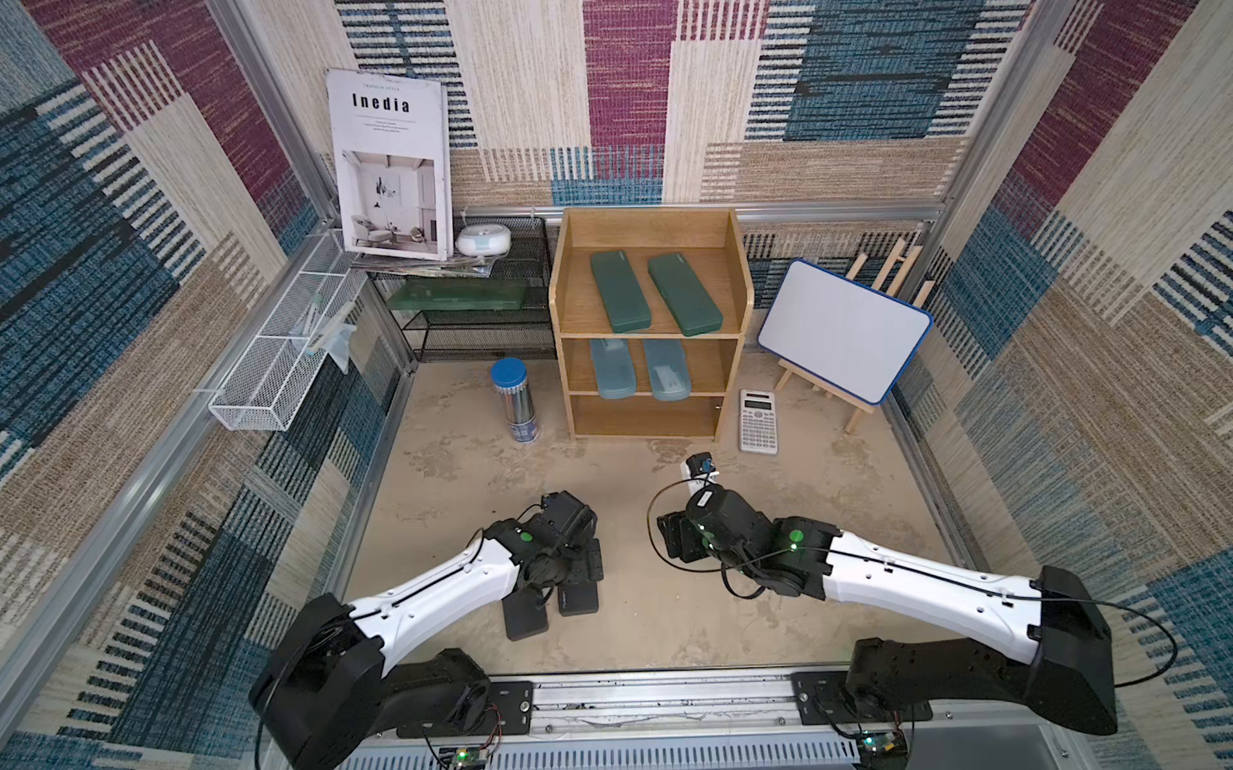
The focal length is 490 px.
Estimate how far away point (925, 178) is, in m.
0.929
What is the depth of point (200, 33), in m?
0.673
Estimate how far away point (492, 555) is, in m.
0.572
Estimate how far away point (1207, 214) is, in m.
0.546
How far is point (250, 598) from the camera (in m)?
0.745
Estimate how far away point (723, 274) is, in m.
0.921
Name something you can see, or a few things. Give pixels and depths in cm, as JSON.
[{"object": "blue-lid metal canister", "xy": [508, 376], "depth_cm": 92.0}, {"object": "blue-framed whiteboard", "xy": [864, 339], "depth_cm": 94.4}, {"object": "white wire basket", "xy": [263, 387], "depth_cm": 71.8}, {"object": "Inedia magazine", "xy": [394, 135], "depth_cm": 77.5}, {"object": "wooden easel", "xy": [921, 292], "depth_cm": 91.0}, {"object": "green tray on rack", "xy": [414, 292], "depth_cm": 101.2}]
